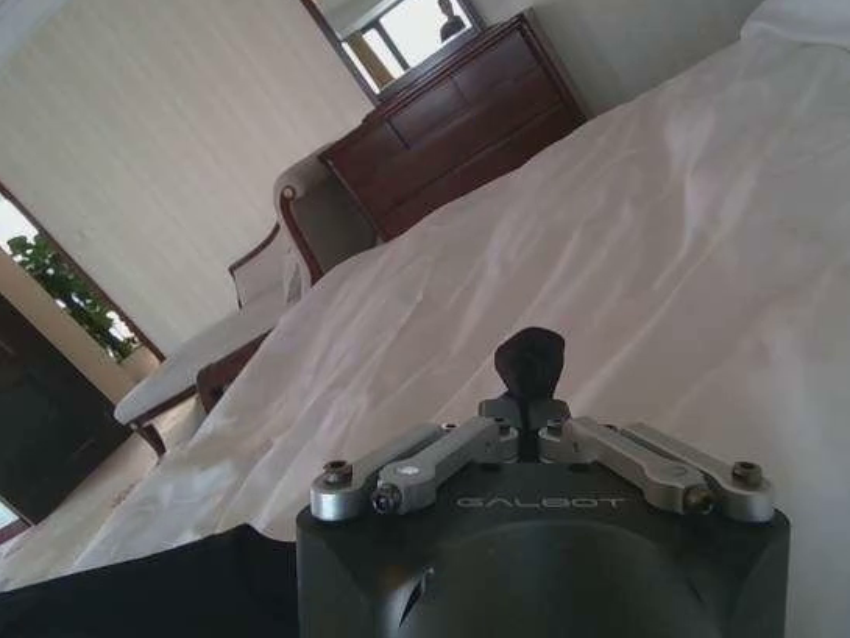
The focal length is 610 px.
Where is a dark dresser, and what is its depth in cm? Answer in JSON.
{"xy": [495, 102], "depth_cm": 265.5}
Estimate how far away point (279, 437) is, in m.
0.734
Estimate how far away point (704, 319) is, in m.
0.425
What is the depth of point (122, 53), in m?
3.262
